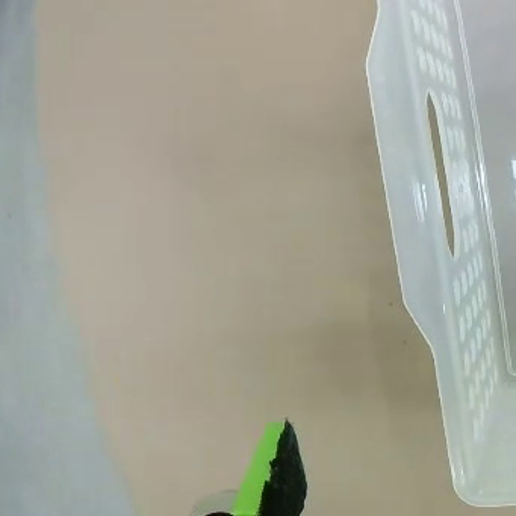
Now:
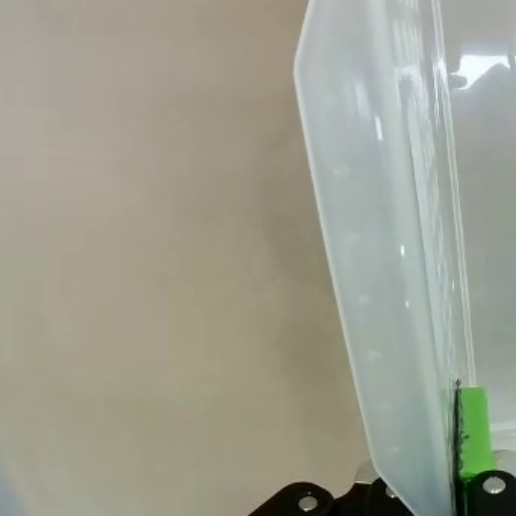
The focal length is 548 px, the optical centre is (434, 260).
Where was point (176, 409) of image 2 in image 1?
[320, 457]
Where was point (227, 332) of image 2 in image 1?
[365, 386]
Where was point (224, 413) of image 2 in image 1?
[362, 456]
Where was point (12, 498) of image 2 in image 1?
out of view
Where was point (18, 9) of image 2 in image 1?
[175, 142]
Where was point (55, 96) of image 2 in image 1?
[214, 209]
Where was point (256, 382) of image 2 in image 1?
[389, 425]
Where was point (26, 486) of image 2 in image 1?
out of view
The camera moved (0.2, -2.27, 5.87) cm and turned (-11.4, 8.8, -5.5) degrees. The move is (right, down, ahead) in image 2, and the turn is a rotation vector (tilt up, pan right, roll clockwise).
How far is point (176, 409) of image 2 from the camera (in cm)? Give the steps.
Same point in image 1: (320, 457)
Lens distortion: too large to triangulate
Depth by eye ≈ 20.8 cm
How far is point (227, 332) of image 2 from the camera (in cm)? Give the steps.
Same point in image 1: (365, 386)
Lens distortion: too large to triangulate
Depth by eye ≈ 19.2 cm
